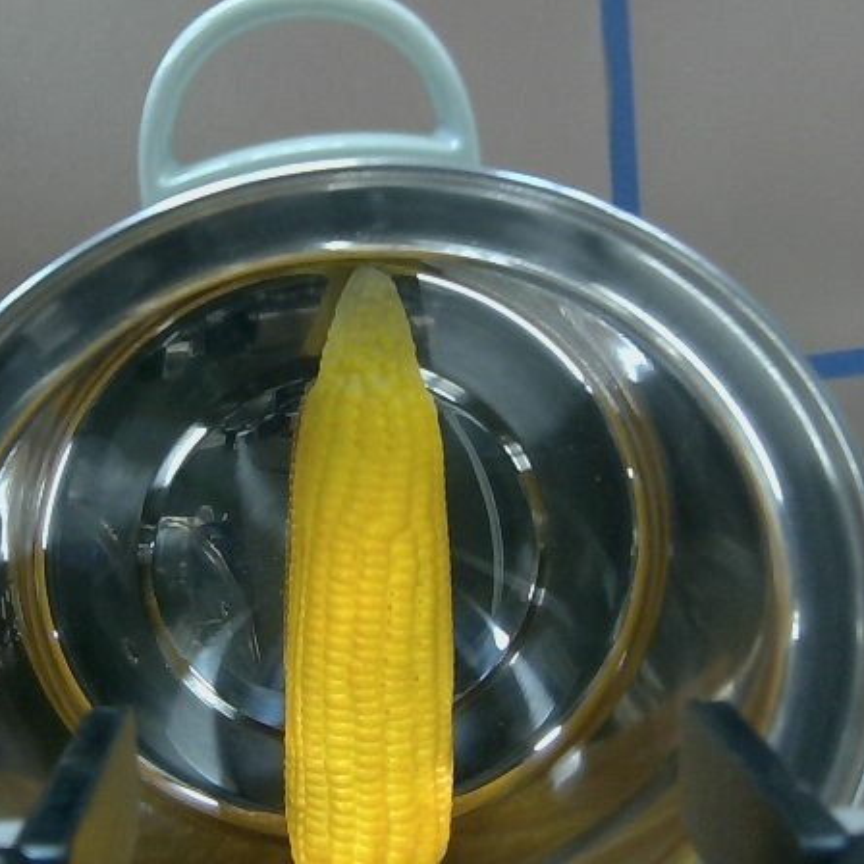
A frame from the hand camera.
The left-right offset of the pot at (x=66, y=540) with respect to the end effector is 8.9 cm left.
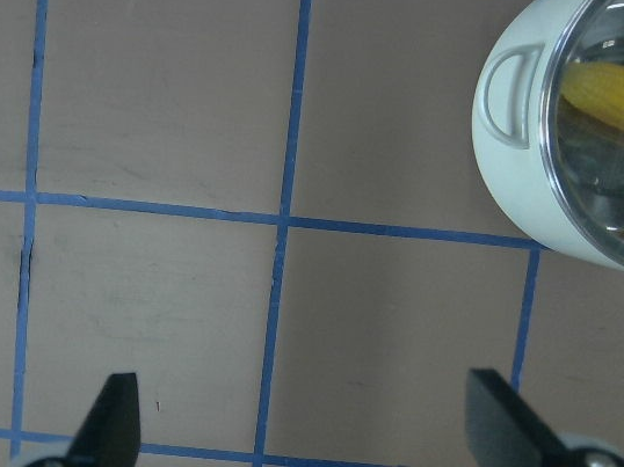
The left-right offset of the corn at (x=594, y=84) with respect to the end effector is 24.6 cm right.
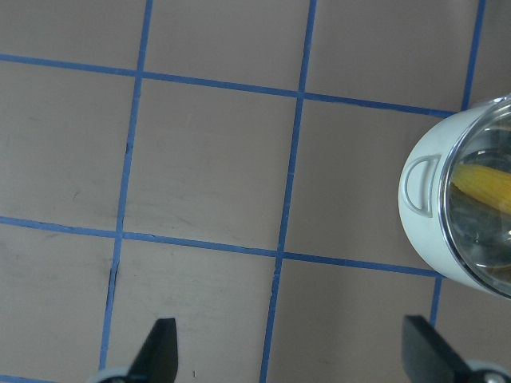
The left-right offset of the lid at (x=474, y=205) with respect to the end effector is 28.5 cm right.
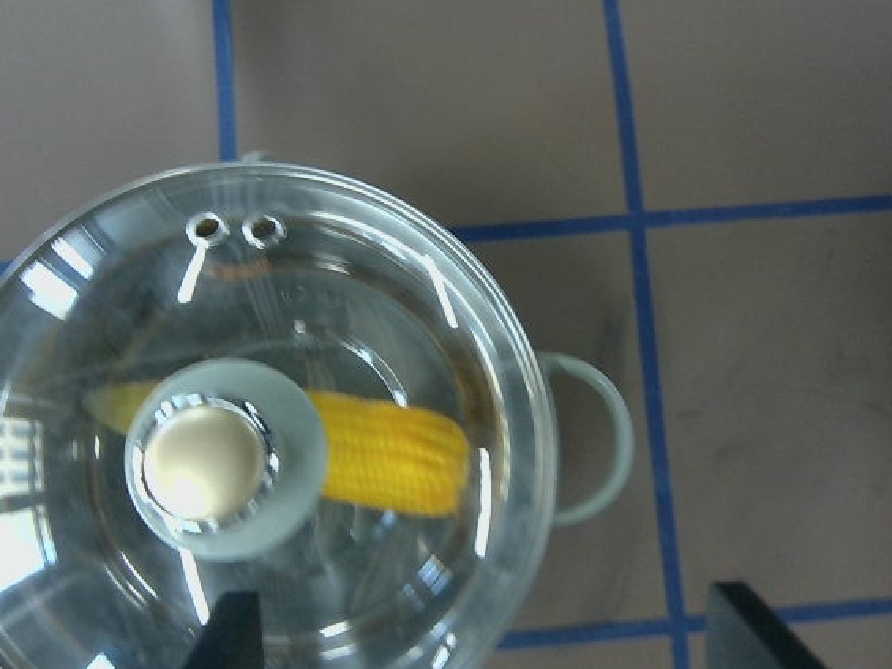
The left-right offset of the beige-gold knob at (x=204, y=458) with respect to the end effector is 7.8 cm left.
